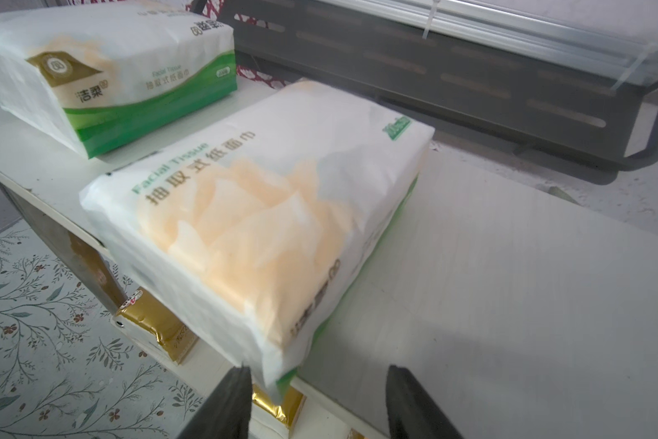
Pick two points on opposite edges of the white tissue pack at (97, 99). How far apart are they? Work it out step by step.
Real size: about 9.6 cm
Endpoints: (89, 4), (102, 152)
Size in pixels = sqrt((102 - 89)^2 + (152 - 4)^2) = 149 px
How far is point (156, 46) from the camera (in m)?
0.181
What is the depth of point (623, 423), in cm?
11.4
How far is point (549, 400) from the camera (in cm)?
11.7
